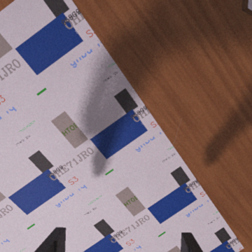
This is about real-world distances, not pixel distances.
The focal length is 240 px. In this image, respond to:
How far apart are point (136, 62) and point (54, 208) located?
0.462 ft

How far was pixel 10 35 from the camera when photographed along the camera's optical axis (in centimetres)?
16.9

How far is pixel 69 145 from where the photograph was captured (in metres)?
0.196

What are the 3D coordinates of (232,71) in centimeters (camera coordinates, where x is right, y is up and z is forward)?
(8.6, 4.4, 19.1)

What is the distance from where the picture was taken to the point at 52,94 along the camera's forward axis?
183 millimetres

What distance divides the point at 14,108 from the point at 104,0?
101 mm

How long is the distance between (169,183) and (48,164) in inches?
4.13

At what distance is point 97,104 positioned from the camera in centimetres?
18.8

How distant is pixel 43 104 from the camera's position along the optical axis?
0.184m

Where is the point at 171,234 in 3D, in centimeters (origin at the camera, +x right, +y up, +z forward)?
(4.4, -10.5, 23.2)

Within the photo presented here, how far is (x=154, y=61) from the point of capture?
18.3 centimetres

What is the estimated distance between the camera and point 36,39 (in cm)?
17.1

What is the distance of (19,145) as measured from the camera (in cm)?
19.2

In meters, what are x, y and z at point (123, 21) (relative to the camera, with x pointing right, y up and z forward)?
(-0.002, 0.075, 0.173)

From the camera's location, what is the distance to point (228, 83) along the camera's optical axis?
0.193 metres
